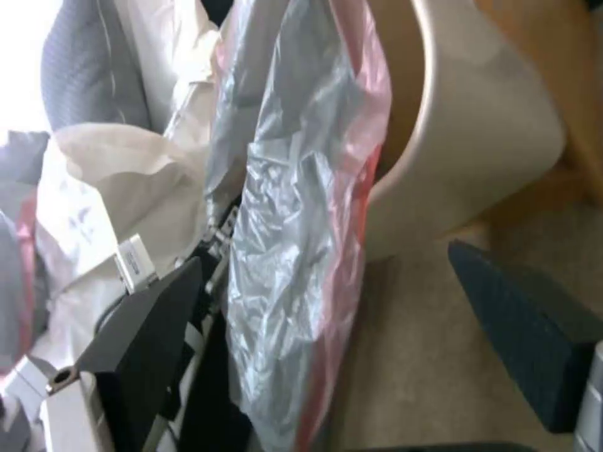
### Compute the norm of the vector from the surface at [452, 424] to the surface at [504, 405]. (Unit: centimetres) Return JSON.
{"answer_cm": 7.9}

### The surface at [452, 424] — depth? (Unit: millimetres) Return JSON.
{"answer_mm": 466}

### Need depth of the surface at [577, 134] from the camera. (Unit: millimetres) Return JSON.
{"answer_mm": 405}

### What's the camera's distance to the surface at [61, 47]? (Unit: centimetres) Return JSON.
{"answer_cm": 61.1}

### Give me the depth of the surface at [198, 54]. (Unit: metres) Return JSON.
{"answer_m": 0.653}

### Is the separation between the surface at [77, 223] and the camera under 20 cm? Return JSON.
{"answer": false}

